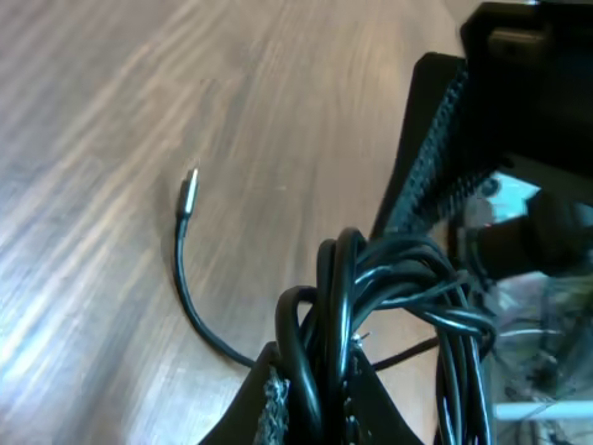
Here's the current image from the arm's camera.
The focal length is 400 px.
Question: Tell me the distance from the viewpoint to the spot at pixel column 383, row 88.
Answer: 49.2 cm.

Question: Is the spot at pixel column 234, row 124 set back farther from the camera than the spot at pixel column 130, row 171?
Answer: Yes.

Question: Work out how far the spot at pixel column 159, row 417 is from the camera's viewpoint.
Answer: 21.8 cm.

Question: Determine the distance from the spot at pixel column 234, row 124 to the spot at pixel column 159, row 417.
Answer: 20.9 cm.

